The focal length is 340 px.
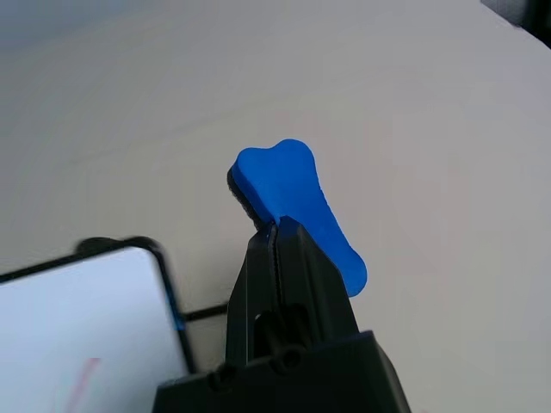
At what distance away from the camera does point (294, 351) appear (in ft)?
0.22

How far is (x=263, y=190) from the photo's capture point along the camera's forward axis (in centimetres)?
13.4

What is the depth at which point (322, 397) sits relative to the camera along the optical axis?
0.191 ft

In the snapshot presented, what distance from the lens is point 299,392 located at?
6.0cm

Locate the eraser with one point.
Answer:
(298,194)
